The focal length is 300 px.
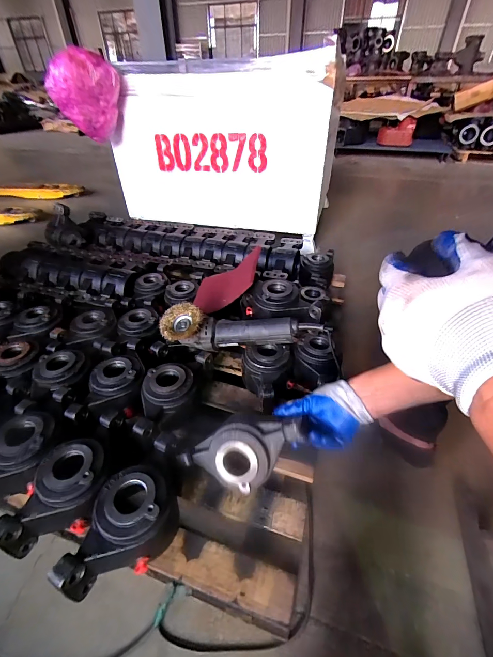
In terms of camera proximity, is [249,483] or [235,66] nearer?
[249,483]

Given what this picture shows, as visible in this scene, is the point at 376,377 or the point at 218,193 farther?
the point at 218,193

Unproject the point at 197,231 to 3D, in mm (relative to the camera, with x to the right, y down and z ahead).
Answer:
(-195, -387, 1217)

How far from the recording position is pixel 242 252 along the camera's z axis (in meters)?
1.100

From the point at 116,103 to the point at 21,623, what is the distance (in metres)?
1.616

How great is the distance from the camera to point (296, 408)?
51.8 cm

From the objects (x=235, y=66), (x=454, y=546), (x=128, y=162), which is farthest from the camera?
(x=128, y=162)

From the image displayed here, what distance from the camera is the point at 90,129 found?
1.277 metres

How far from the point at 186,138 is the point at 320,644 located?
161.1cm

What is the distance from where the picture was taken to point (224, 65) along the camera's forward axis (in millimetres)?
1143

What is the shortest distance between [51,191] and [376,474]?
263.9 cm

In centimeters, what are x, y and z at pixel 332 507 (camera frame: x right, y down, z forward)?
(17.5, 36.4, 61.8)

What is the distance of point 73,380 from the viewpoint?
2.143ft

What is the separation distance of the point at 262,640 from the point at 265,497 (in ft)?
0.636

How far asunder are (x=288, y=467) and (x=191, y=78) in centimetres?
142.7

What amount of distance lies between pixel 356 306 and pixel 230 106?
36.76 inches

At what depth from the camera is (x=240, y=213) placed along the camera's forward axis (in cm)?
152.2

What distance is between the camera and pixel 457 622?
0.478 meters

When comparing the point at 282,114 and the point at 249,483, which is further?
the point at 282,114

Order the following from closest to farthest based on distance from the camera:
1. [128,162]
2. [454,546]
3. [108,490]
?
[108,490]
[454,546]
[128,162]

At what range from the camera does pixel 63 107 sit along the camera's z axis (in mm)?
1185

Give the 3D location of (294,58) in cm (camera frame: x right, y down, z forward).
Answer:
(17.2, -96.5, 108.7)

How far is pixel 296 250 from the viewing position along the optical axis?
3.456 ft
